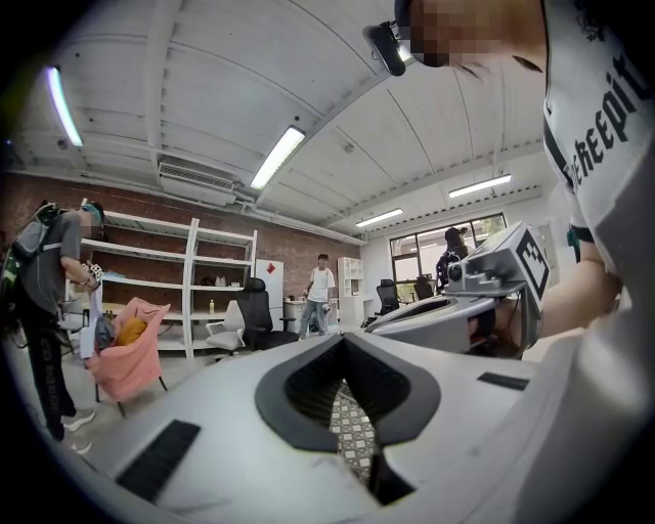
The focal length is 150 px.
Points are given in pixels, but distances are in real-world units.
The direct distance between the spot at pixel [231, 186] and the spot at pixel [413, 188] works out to 2.96 m.
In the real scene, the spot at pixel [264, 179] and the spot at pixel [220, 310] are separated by 2.01 m, point to point.
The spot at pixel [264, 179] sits 1.78 m from the camera.
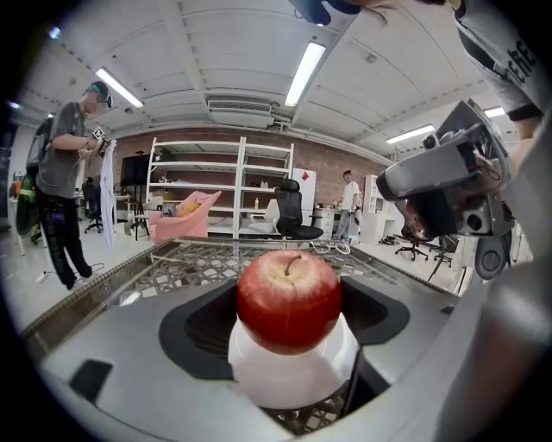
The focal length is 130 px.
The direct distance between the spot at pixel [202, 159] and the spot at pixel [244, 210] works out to 1.53 m.
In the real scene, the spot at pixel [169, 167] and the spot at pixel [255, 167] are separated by 1.78 m, point to point.
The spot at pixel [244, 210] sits 2.17 m from the camera.
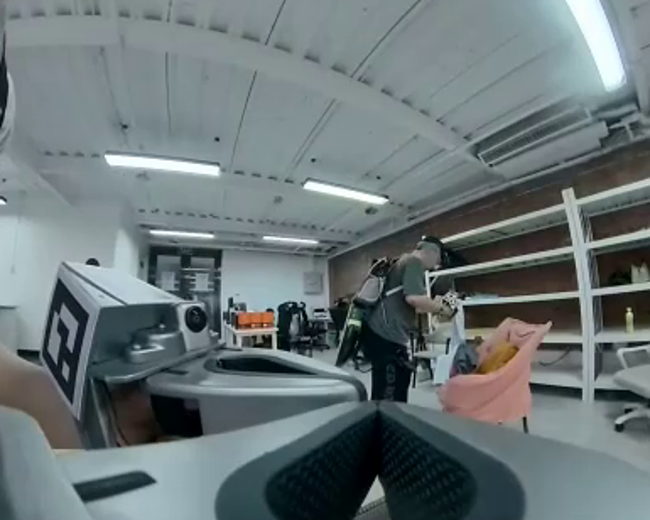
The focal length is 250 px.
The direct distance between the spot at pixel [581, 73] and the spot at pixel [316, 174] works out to 2.91 m.
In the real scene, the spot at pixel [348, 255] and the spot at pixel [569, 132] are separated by 4.00 m, point to point.
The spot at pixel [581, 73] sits 1.08 m from the camera.
